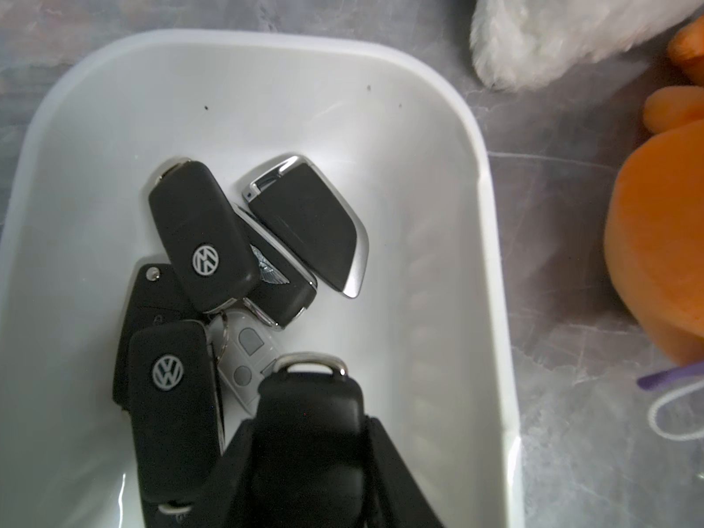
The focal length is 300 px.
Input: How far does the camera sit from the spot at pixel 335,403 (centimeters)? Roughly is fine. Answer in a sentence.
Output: The range from the camera to the spot at pixel 335,403 is 8 cm.
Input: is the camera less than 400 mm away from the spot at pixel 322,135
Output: yes
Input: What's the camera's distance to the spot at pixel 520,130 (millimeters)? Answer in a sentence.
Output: The spot at pixel 520,130 appears at a camera distance of 204 mm.
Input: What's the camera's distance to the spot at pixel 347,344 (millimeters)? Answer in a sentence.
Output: The spot at pixel 347,344 appears at a camera distance of 158 mm.
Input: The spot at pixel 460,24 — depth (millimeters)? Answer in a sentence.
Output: From where the picture was taken, the spot at pixel 460,24 is about 212 mm away.
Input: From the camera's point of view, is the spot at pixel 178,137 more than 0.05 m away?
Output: yes
